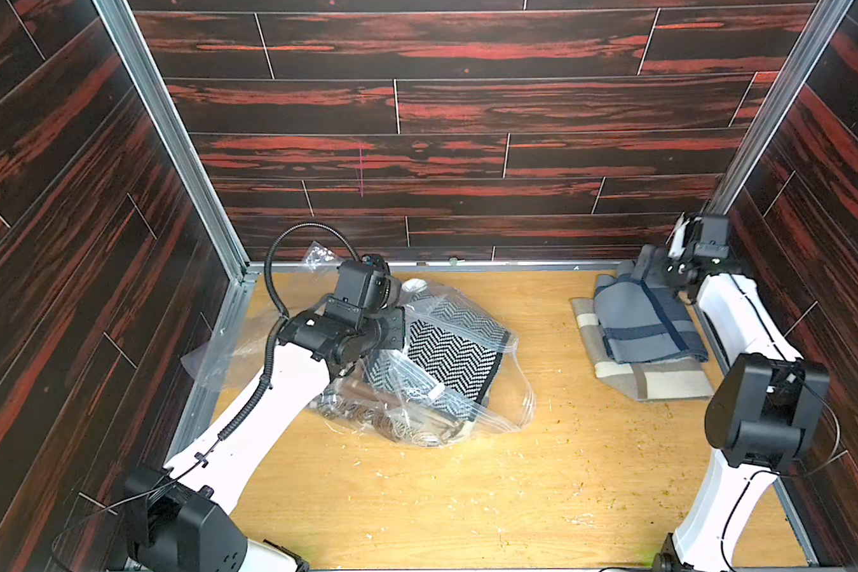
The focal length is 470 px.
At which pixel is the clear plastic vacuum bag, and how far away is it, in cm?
(457, 374), 88.0 cm
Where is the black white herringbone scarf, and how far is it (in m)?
(450, 356), 0.897 m
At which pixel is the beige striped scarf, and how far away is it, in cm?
(679, 377), 96.6 cm
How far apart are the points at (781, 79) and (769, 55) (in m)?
0.056
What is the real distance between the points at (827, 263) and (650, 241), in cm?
43.4
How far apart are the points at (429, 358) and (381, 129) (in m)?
0.471
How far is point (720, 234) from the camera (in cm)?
73.8
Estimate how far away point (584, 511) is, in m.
0.844
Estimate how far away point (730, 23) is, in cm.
80.1
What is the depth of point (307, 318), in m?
0.564
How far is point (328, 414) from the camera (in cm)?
91.7
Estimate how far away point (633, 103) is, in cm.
91.1
